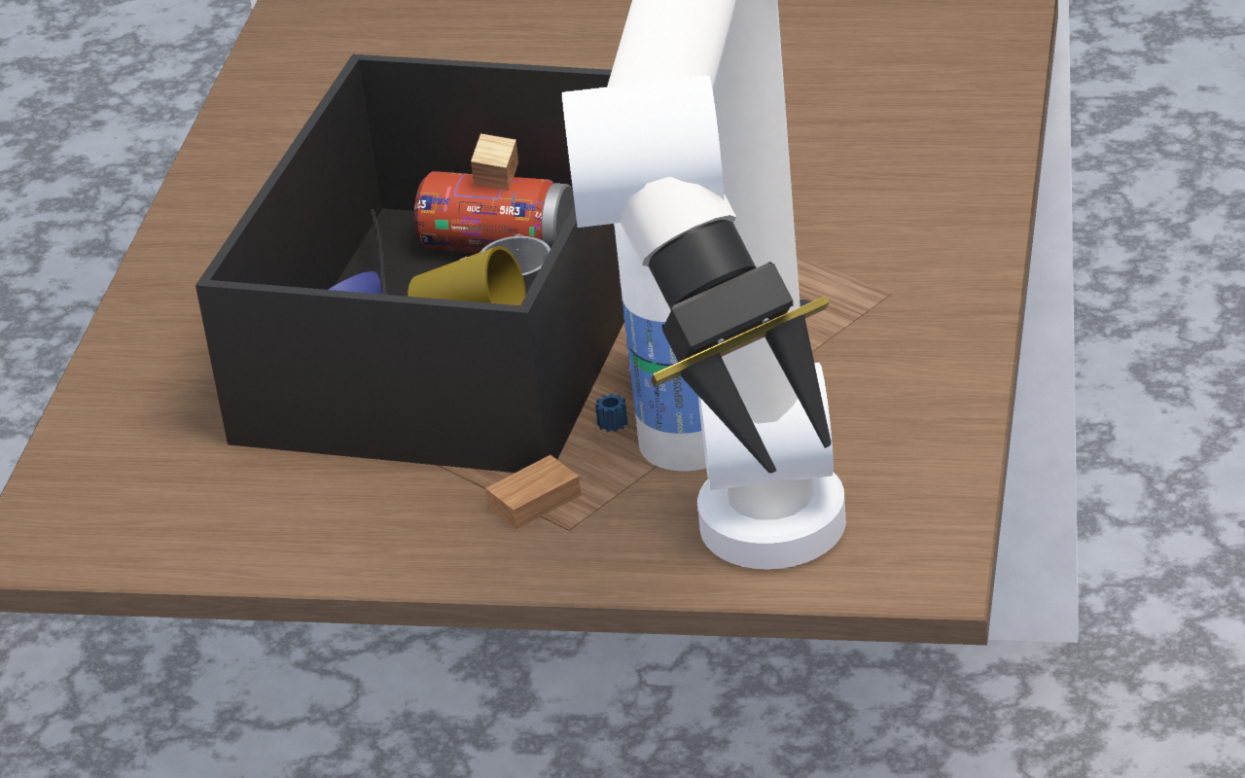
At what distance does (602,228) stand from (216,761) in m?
1.251

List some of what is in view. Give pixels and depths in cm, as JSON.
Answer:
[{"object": "cube", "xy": [494, 161], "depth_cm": 302.0}, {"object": "gear", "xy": [611, 412], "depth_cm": 283.3}]

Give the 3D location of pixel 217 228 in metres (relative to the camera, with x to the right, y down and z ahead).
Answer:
(-0.397, -0.158, 3.184)

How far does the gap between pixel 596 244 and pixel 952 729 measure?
115.1cm

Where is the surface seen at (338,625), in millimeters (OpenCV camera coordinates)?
(-356, 297, 4078)

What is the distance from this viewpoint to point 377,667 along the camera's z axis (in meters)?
4.004

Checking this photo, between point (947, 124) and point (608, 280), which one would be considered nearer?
point (608, 280)

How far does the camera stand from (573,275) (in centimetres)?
281.6

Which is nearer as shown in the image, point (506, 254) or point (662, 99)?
point (662, 99)

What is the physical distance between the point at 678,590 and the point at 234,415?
45.9 cm

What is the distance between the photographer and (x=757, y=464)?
2617 mm

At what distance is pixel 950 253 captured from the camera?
9.930 feet

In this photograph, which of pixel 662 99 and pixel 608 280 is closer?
pixel 662 99

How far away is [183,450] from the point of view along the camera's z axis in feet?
9.455

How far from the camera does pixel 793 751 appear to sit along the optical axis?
380.8 centimetres

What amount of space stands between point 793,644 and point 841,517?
1.302 m

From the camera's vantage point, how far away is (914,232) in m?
3.061

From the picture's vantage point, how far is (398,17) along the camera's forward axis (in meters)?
3.503
